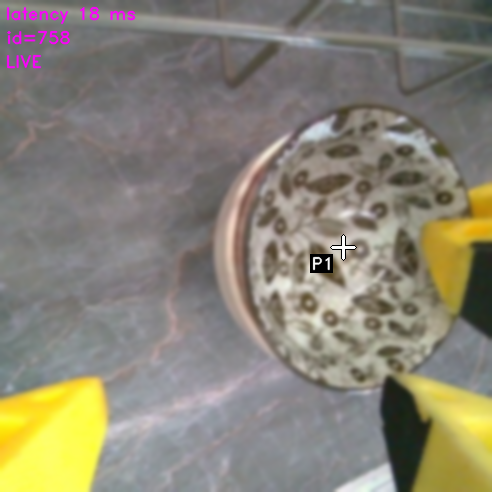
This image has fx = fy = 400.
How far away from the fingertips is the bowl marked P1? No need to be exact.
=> 13 cm.
